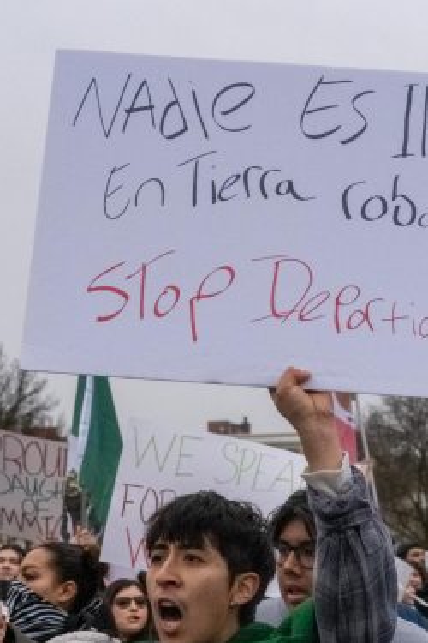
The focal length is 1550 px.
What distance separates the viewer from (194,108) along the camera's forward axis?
3.28m

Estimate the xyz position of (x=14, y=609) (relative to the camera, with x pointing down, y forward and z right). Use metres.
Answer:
(1.00, 5.38, -0.70)

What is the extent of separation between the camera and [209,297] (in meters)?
3.12

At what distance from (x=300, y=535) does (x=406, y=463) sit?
56.3m

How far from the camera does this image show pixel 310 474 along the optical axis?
2.48 meters

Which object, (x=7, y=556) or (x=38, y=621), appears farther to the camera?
(x=7, y=556)

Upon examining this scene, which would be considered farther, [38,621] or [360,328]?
[38,621]

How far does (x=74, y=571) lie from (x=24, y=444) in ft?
14.0

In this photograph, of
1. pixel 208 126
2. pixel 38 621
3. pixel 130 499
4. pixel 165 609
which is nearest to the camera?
pixel 165 609

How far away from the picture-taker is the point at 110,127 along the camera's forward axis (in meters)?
3.30

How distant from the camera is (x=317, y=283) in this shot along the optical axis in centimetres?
308

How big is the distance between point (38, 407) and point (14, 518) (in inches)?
1624

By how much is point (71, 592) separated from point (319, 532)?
3.45 meters

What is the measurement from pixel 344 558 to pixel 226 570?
0.39 m

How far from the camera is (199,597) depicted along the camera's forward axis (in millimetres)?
2704

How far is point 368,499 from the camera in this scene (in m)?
2.47

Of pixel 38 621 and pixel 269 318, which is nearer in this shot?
pixel 269 318

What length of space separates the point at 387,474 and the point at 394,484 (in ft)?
1.57

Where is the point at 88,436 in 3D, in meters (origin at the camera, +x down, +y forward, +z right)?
(0.77, 10.45, -0.85)

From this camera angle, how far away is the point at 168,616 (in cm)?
270

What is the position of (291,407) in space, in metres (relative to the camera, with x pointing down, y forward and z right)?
(0.15, 2.73, 0.14)

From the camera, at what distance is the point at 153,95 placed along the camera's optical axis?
331cm

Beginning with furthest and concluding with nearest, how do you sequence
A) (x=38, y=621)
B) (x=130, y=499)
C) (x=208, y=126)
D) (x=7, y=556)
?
(x=7, y=556) → (x=130, y=499) → (x=38, y=621) → (x=208, y=126)
